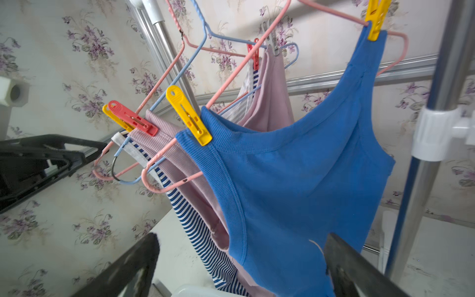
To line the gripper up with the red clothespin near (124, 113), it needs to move one hundred twenty-five millimetres to the left.
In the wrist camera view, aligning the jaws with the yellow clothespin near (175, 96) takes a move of fifty-six millimetres to the left and sixty-one millimetres up.
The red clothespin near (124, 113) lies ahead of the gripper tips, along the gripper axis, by one hundred twelve millimetres.
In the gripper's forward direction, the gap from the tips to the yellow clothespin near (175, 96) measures eighty-three millimetres.
